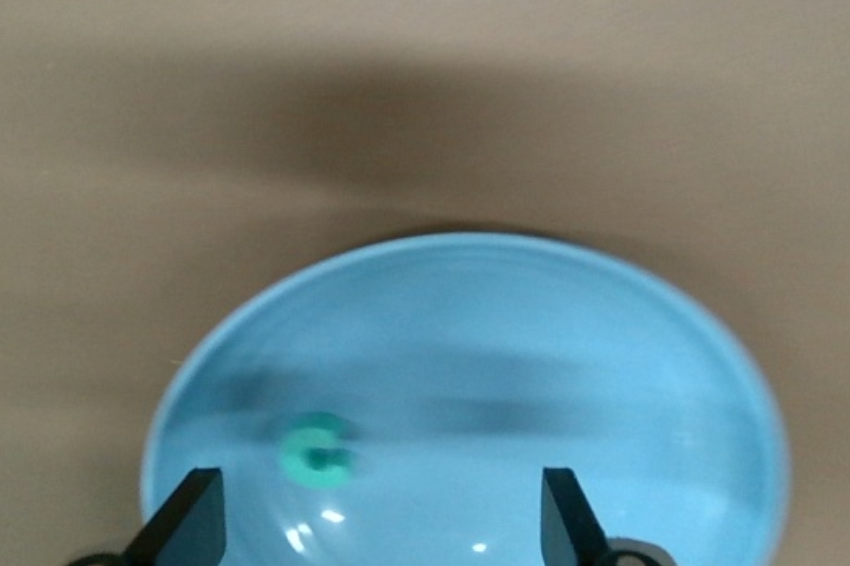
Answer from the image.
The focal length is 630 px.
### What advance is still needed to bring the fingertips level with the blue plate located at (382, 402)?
Estimated 1.6 inches.

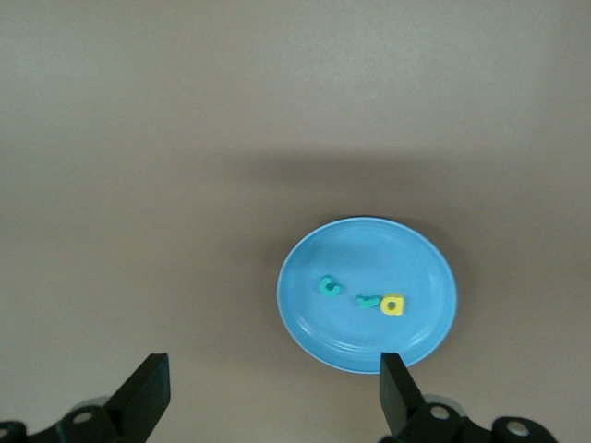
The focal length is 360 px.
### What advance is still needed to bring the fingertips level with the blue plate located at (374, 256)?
Estimated 9.6 inches.

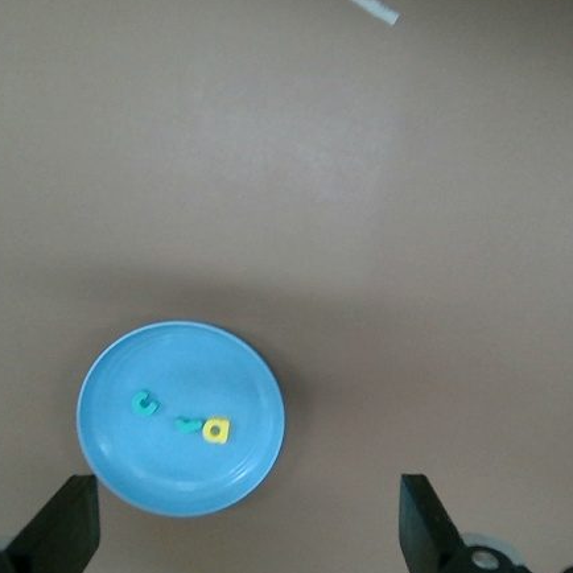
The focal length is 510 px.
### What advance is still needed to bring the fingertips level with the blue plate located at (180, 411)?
Estimated 13.5 inches.

